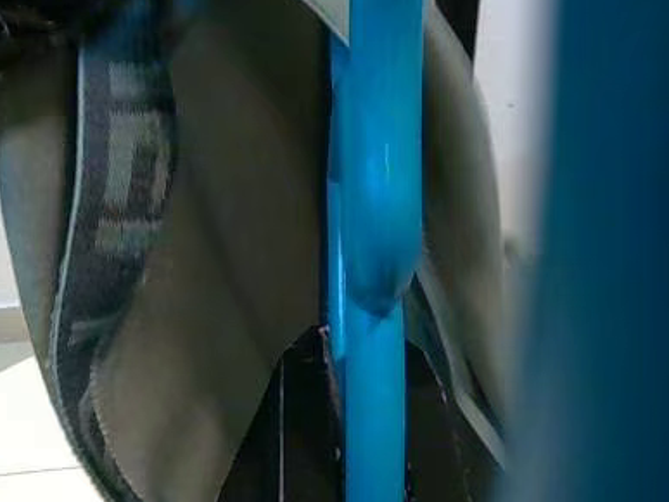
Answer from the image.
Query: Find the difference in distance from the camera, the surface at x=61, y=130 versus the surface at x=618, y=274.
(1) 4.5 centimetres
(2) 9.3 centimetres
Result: (1)
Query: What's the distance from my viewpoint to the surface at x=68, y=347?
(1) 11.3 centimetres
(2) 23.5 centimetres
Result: (1)
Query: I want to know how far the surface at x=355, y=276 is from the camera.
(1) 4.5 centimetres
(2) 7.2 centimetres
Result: (2)
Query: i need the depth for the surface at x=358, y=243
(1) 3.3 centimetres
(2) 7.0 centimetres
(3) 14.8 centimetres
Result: (2)
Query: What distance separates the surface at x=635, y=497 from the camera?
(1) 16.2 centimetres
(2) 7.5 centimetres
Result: (2)
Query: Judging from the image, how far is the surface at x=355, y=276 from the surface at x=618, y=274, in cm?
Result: 2.6 centimetres
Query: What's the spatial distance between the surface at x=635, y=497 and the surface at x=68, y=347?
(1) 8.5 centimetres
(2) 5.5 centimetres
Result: (1)
